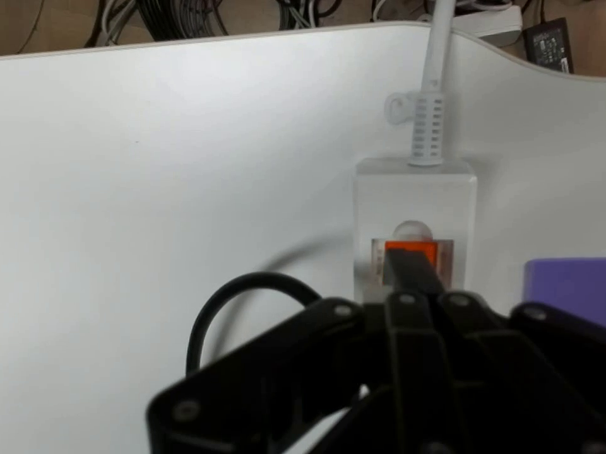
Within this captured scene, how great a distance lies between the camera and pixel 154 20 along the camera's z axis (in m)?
0.988

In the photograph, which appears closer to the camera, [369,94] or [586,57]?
[369,94]

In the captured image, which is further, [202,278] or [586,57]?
[586,57]

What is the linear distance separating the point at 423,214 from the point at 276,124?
0.085 metres

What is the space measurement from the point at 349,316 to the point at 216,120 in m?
0.142

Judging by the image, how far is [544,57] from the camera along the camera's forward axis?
804mm

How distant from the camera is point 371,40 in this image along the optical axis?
0.665 ft

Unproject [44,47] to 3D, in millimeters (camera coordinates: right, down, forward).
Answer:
(-614, -427, 1135)

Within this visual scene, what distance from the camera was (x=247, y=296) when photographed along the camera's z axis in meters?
0.252

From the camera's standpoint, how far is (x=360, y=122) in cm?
21.4

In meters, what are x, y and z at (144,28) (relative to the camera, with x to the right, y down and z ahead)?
(-0.346, -0.434, 1.032)

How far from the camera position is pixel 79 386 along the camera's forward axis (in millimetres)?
291

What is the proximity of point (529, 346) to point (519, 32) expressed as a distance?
833mm

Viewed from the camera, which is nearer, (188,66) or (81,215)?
(188,66)

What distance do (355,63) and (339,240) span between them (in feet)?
0.279

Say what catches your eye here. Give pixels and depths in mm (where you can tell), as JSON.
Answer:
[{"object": "extension cord", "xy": [414, 201]}, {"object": "table", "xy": [108, 190], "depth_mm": 247}, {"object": "curving cable", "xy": [262, 280]}]

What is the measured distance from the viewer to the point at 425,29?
0.648 feet

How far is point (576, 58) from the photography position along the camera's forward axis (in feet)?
2.723
